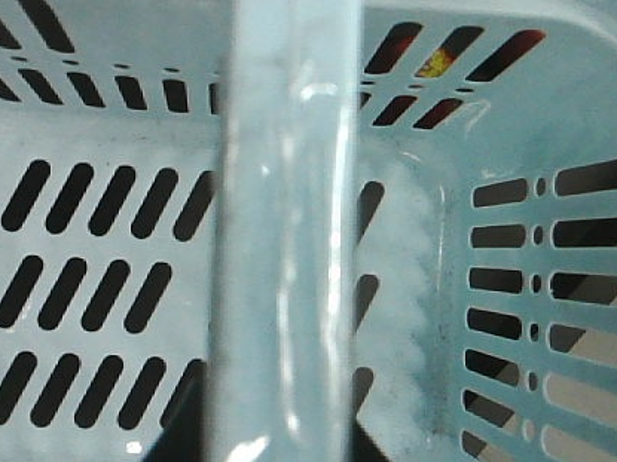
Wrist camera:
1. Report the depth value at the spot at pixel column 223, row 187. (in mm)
The camera is 77 mm from the spot at pixel column 223, row 187.
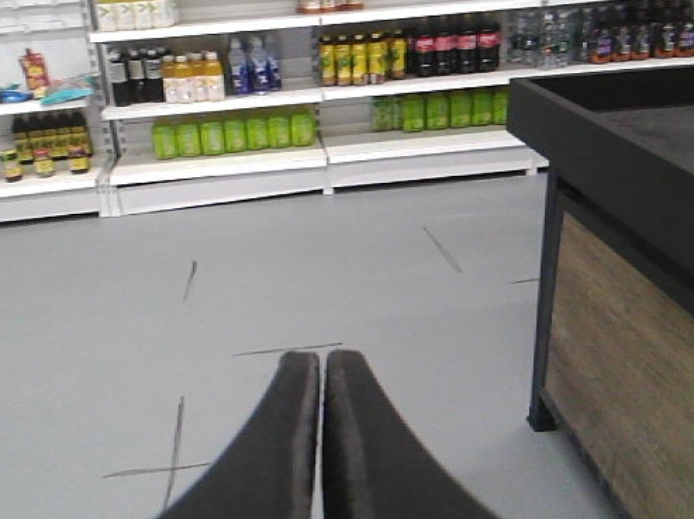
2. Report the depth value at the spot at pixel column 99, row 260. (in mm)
The camera is 2438 mm from the spot at pixel column 99, row 260.
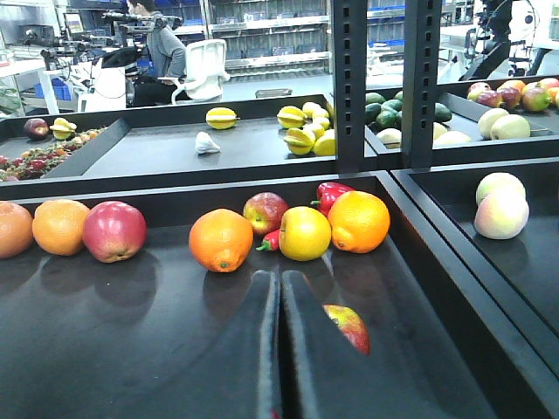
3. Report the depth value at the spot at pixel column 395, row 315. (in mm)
The camera is 529 mm from the spot at pixel column 395, row 315.
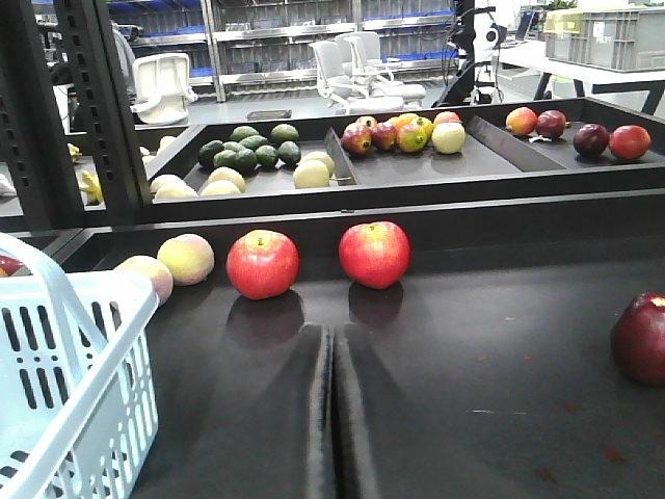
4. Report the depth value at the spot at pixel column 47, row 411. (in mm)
The camera is 500 mm from the spot at pixel column 47, row 411.
